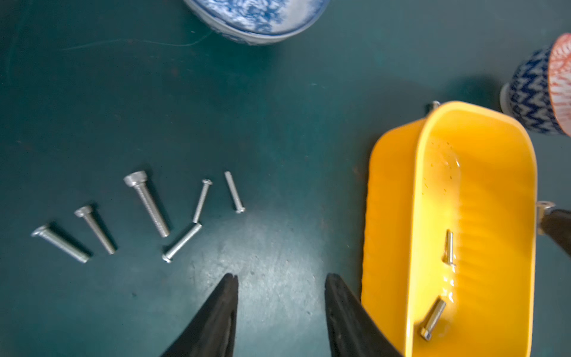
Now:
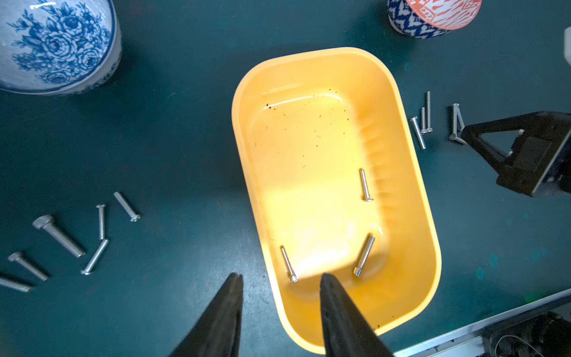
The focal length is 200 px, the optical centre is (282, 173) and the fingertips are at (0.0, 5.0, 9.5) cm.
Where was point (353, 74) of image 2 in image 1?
[491, 142]
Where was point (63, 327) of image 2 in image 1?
[112, 321]
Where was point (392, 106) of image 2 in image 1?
[523, 187]
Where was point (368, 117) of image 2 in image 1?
[472, 184]
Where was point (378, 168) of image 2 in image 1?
[468, 236]
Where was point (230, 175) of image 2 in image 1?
[342, 195]
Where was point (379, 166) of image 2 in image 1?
[471, 236]
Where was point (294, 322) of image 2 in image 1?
out of view
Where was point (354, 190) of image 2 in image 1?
[437, 249]
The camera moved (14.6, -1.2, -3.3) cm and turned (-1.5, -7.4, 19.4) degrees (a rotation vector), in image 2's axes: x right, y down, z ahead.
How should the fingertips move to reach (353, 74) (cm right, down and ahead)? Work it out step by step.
Same point in image 1: (491, 142)
Lens distortion: small
Without the rotation = (491, 142) rotated by (1.5, 7.4, -19.4) degrees = (527, 47)
Disparity in x = 527 - 353 = 174 px
Pixels from centre = 527 - 282 = 245 px
Depth = (focal length * move right - pixels from centre * move ahead) / disparity = (200 * 14.6 - 245 * (-3.3)) / 174 = (2920 - (-808.5)) / 174 = 3728.5 / 174 = 21.4 cm
Right of the camera ~ 7.6 cm
Down from the camera ~ -9.9 cm
Offset = (right, down, depth) - fingertips = (7.6, -9.9, 21.4) - (0.0, 5.0, 9.5) = (7.6, -14.9, 11.9) cm
If I closed now, would that point be between the fingertips? no
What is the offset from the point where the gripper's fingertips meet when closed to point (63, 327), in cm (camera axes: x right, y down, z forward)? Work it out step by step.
Same point in image 1: (112, 321)
Lens distortion: small
Without the rotation = (112, 321) rotated by (1.5, 7.4, -19.4) degrees = (205, 341)
Disparity in x = 205 - 63 = 142 px
Pixels from centre = 205 - 282 = -77 px
Depth = (focal length * move right - pixels from centre * move ahead) / disparity = (200 * 14.6 - (-77) * (-3.3)) / 142 = (2920 - 254.1) / 142 = 2665.9 / 142 = 18.8 cm
Right of the camera ~ -20.7 cm
Down from the camera ~ 13.6 cm
Offset = (right, down, depth) - fingertips = (-20.7, 13.6, 18.8) - (0.0, 5.0, 9.5) = (-20.7, 8.6, 9.3) cm
If I closed now, would that point be between the fingertips? no
